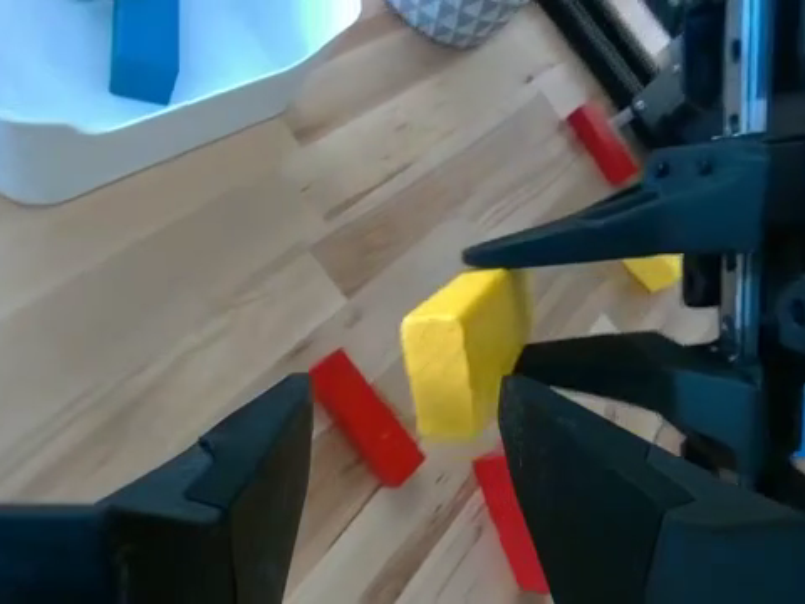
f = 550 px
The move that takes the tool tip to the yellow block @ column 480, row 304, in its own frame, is 19 mm to the right, 9 mm up and 34 mm forward.
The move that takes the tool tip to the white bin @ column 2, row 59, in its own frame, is 191 mm to the left, 80 mm up and 194 mm forward.
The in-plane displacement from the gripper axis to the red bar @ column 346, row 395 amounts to 21 mm to the left and 84 mm down.
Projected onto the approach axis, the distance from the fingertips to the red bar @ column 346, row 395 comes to 154 mm.
